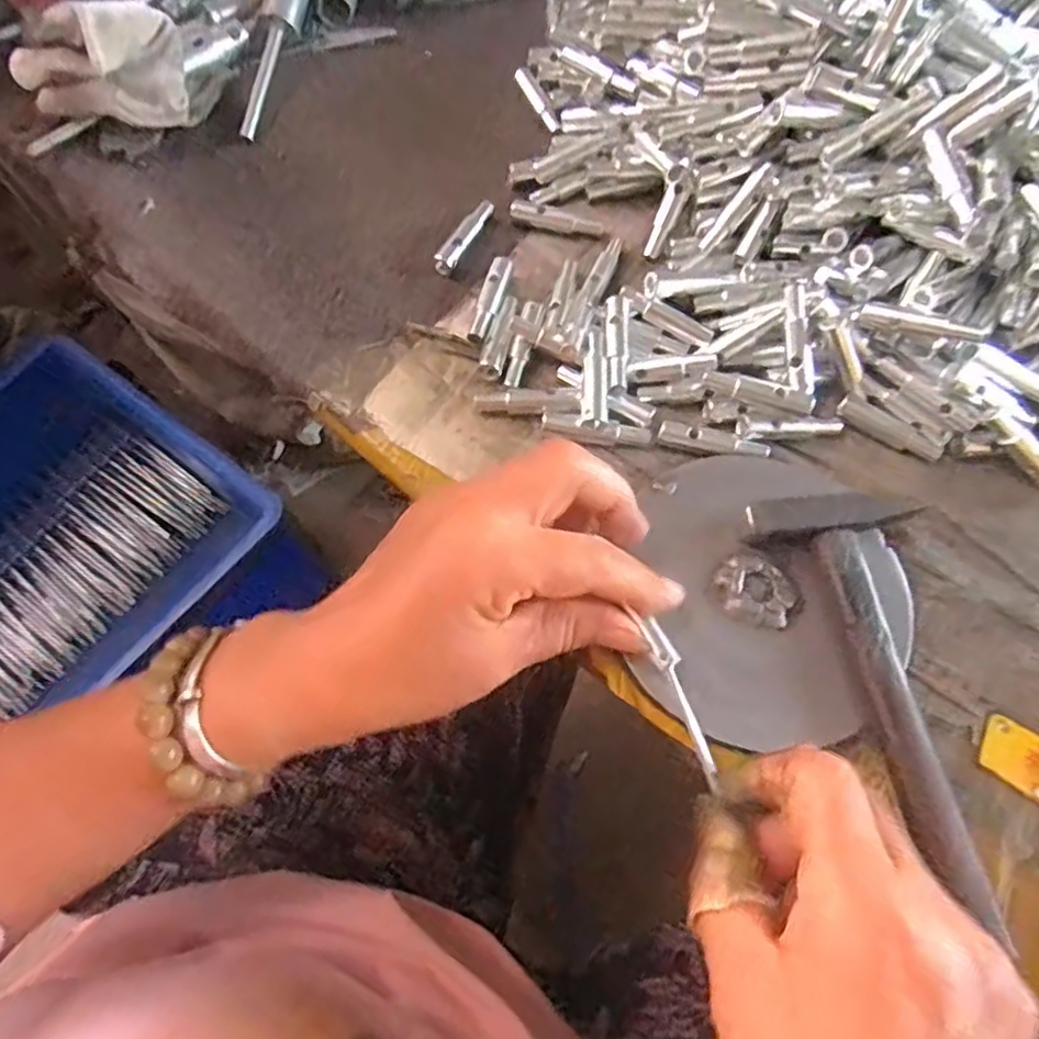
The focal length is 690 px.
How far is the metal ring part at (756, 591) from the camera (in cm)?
29.1
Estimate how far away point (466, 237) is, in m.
0.367
